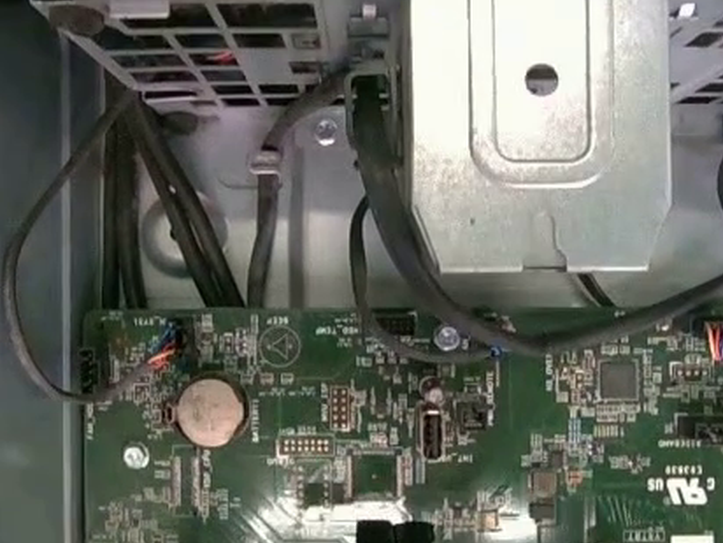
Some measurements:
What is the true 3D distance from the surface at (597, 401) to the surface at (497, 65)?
approx 12.1 cm
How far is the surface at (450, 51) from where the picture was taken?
I'd estimate 13.0 cm.
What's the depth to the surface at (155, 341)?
21.0 cm or so.
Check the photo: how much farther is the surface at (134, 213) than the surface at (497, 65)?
9.6 cm more distance.
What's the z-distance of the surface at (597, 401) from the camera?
It's roughly 21.0 cm from the lens.
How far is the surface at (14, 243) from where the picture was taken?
Somewhere near 17.1 cm.
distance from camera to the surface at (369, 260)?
I'd say 22.4 cm.
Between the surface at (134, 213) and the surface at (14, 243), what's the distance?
About 5.7 cm apart.
